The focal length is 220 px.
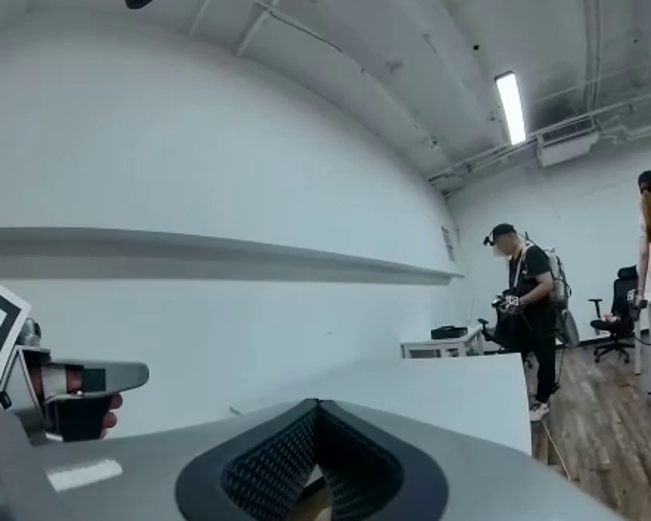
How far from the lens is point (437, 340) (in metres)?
1.588

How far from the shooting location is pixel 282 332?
1116 mm

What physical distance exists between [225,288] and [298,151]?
1.007 meters

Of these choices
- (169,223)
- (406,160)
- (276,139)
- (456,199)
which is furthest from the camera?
(456,199)

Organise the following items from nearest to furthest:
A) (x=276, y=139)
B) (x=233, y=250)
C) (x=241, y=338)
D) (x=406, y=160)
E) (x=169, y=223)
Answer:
(x=169, y=223) < (x=241, y=338) < (x=233, y=250) < (x=276, y=139) < (x=406, y=160)

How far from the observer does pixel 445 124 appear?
2458 millimetres

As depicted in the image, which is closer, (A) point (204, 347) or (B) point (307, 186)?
(A) point (204, 347)

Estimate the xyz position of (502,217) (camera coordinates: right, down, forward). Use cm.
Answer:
(284.8, -77.7, 308.8)

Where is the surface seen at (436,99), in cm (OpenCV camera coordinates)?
(121.0, -182.9, 212.3)

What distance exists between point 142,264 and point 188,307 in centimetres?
26.8

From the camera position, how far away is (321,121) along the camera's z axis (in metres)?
1.755

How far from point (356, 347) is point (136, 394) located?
126.3 cm

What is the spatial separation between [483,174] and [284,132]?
11.540 ft

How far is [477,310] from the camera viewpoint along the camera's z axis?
3238mm

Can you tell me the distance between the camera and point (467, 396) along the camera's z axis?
1.788 feet

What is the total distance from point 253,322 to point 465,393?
94.2cm

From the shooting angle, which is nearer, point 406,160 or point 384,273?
point 384,273

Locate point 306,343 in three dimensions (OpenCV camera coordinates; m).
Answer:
(-0.109, 0.463, 1.191)

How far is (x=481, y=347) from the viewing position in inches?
73.45

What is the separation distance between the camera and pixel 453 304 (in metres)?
3.030

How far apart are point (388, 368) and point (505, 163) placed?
387.5 cm

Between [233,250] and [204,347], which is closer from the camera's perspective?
[204,347]

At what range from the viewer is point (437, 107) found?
7.269 feet
